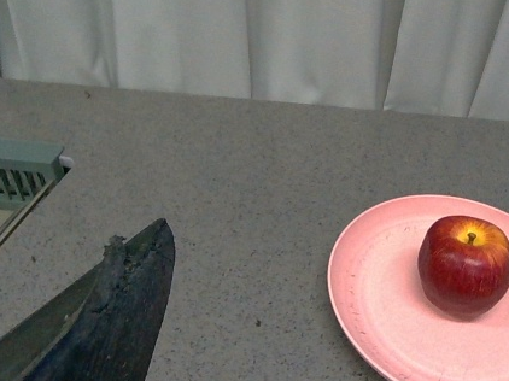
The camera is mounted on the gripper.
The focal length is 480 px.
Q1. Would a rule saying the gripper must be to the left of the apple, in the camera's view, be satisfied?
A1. Yes.

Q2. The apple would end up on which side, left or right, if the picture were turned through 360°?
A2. Right.

